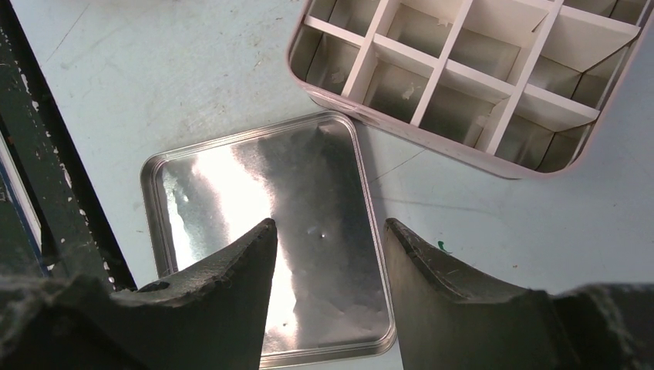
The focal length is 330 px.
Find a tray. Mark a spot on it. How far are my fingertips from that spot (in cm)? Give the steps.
Where the fingertips would meet: at (328, 225), depth ≈ 14.9 cm
Tray: at (482, 77), depth ≈ 19.1 cm
Forward = object depth - fingertip depth = 19.1 - 14.9 = 4.2 cm
Right of the fingertips ≈ 8.9 cm
Down from the fingertips ≈ -8.0 cm
Distance = √(forward² + right² + down²) = √(4.2² + 8.9² + (-8.0)²) = 12.7 cm
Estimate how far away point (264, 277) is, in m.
0.120
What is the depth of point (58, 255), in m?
0.303
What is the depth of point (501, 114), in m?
0.192
